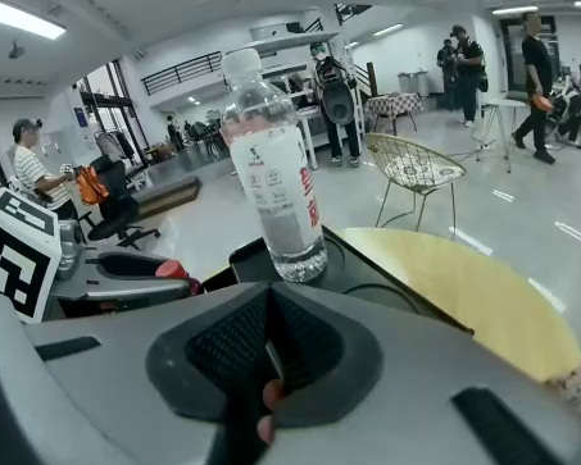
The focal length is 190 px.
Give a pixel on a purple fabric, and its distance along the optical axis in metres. can't see any purple fabric
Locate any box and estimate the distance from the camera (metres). (x=377, y=277), 0.2 metres
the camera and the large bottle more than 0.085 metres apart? yes
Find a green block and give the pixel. not in view
